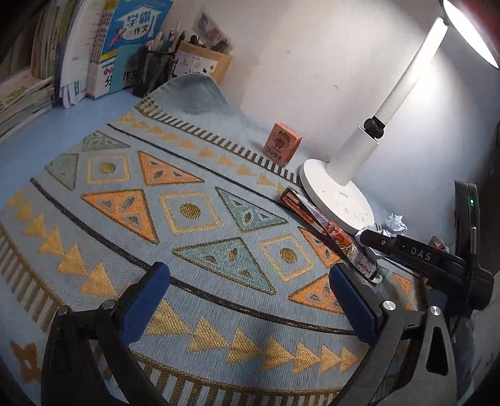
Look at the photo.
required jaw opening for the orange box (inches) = 2
